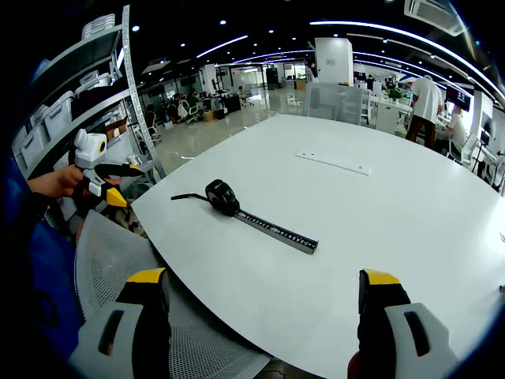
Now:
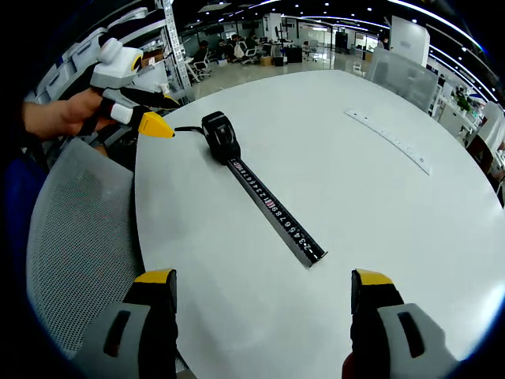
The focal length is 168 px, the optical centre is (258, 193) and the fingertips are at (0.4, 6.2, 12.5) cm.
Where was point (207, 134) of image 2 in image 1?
[213, 197]
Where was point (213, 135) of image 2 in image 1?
[221, 197]
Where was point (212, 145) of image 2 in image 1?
[219, 205]
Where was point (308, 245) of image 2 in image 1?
[306, 242]
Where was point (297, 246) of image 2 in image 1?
[300, 245]
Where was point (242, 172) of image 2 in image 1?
[247, 217]
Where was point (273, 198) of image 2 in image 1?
[274, 226]
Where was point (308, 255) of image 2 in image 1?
[309, 246]
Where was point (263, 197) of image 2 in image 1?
[269, 227]
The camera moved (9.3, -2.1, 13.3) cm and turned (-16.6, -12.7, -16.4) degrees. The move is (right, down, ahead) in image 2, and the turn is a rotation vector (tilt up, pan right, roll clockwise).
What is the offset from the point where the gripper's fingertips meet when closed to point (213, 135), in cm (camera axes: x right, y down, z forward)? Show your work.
In image 1: (221, 197)
Lens distortion: small
Without the rotation = (221, 197) rotated by (16.6, 12.7, 16.4) degrees = (265, 143)
Parallax in x = 265 - 213 = 52 px
Pixels from centre = 265 - 258 = 7 px
Depth = (focal length × move right - pixels from centre × move ahead) / parallax = (168 × 9.3 - 7 × 13.3) / 52 = (1562.4 - 93.1) / 52 = 1469.3 / 52 = 28.3 cm
Right of the camera ≈ -8.2 cm
Down from the camera ≈ -10.6 cm
Offset = (right, down, depth) - fingertips = (-8.2, -10.6, 28.3) - (0.4, 6.2, 12.5) = (-8.6, -16.8, 15.8) cm
If I closed now, would that point be between the fingertips? no
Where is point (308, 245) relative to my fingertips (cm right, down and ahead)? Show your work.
In image 1: (306, 242)
Lens distortion: small
Without the rotation = (306, 242) rotated by (16.6, 12.7, 16.4) degrees = (336, 212)
Parallax in y = 212 - 245 = -33 px
Pixels from centre = 212 - 193 = 19 px
Depth = (focal length × move down - pixels from centre × move ahead) / parallax = (168 × (-2.1) - 19 × 13.3) / (-33) = (-352.8 - 252.7) / (-33) = -605.5 / (-33) = 18.3 cm
Right of the camera ≈ 5.9 cm
Down from the camera ≈ 6.1 cm
Offset = (right, down, depth) - fingertips = (5.9, 6.1, 18.3) - (0.4, 6.2, 12.5) = (5.5, -0.1, 5.8) cm
If I closed now, would that point be between the fingertips? no
